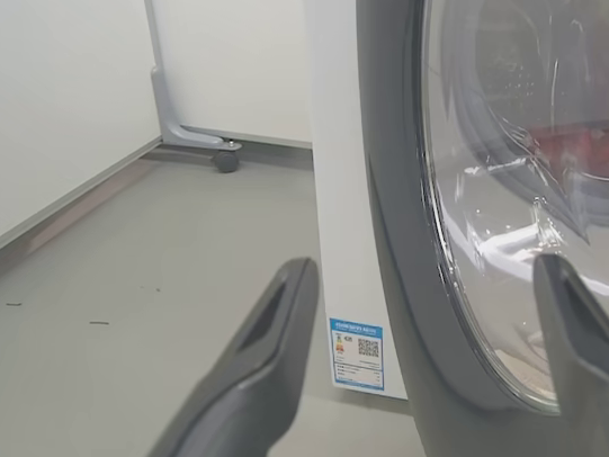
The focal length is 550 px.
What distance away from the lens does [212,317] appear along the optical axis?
74.8 cm

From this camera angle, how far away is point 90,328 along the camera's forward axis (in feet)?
2.35

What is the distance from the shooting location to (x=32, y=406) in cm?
62.1

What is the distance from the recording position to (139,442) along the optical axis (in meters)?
0.60

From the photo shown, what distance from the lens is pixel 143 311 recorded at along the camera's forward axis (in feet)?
2.45

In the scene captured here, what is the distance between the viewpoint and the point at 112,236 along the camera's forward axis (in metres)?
0.87

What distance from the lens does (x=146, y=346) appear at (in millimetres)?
703

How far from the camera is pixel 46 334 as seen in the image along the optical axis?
70.2cm

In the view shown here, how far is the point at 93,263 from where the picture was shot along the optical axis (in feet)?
2.66
